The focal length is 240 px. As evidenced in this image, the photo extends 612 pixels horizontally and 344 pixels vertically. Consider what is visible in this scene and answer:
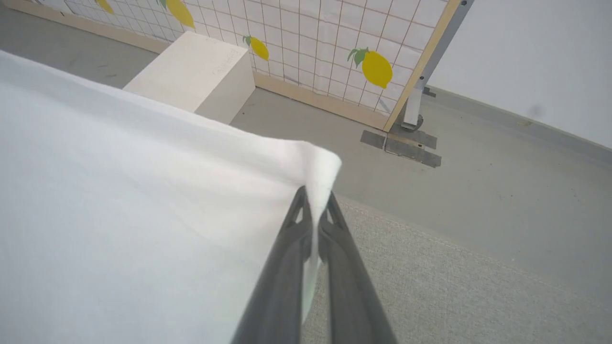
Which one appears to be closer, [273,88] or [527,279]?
[527,279]

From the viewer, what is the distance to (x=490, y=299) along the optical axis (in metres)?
0.216

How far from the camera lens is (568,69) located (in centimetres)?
58.2

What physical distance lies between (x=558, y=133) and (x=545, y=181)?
0.641 feet

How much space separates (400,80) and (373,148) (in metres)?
0.211

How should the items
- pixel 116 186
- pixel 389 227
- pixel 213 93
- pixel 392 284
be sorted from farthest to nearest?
pixel 213 93 → pixel 389 227 → pixel 392 284 → pixel 116 186

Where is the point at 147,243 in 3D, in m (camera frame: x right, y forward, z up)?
(-0.122, 0.178, -0.056)

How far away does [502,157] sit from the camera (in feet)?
2.362

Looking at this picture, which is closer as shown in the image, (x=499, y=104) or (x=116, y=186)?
(x=116, y=186)

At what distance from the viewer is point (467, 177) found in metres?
0.682

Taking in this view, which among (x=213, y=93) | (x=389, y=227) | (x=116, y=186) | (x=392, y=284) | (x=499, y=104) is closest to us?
(x=116, y=186)

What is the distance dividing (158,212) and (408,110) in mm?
700

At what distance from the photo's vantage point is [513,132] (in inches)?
30.53

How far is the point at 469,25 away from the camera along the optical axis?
23.51 inches

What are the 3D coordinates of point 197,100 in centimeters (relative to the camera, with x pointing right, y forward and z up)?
(-27.9, 59.8, 18.2)

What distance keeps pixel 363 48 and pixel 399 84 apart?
0.130 metres

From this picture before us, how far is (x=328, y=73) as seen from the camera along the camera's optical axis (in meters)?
0.661

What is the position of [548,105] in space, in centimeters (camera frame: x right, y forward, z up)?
(73.2, 67.9, 19.9)

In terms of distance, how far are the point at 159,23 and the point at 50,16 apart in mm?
710

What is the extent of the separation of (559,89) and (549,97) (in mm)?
33

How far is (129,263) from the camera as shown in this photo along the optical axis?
17.6cm

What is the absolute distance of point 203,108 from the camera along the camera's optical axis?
23.97 inches

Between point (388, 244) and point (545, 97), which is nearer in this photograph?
point (388, 244)
